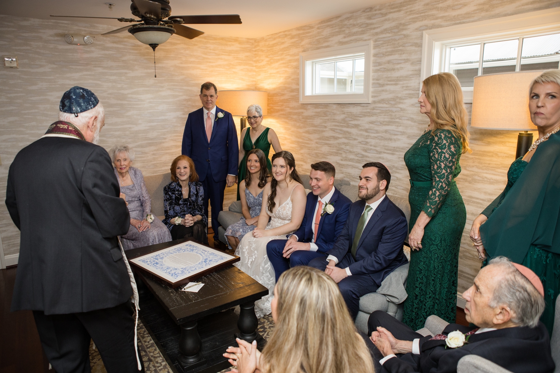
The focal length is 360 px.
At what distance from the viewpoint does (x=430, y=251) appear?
2.34m

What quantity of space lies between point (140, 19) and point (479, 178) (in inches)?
123

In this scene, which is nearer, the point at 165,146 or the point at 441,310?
the point at 441,310

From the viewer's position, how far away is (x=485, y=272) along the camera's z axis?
54.2 inches

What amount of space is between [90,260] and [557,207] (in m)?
2.11

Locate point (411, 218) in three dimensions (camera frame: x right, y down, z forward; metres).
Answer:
(0.94, 0.23, 2.58)

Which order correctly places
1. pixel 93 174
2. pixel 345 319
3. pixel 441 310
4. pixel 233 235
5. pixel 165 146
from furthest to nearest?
pixel 165 146 → pixel 233 235 → pixel 441 310 → pixel 93 174 → pixel 345 319

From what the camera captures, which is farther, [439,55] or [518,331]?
[439,55]

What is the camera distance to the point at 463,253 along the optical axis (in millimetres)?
3260

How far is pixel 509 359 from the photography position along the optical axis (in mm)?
1204

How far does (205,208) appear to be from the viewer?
445 cm

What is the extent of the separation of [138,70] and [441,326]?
4.54 m

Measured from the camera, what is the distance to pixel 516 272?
1.31 m

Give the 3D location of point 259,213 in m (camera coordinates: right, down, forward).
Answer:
(-0.22, 0.29, 3.92)

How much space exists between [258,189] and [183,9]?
206 cm

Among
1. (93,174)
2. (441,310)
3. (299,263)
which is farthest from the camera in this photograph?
(299,263)

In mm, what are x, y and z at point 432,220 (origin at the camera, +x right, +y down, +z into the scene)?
(980, 218, 2344)

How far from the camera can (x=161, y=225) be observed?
149 inches

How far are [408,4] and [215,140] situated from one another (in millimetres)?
2514

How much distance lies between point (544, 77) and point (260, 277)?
8.21 ft

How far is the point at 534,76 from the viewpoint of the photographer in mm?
2180

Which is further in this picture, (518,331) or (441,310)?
(441,310)

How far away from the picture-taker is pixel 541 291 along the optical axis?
4.21ft
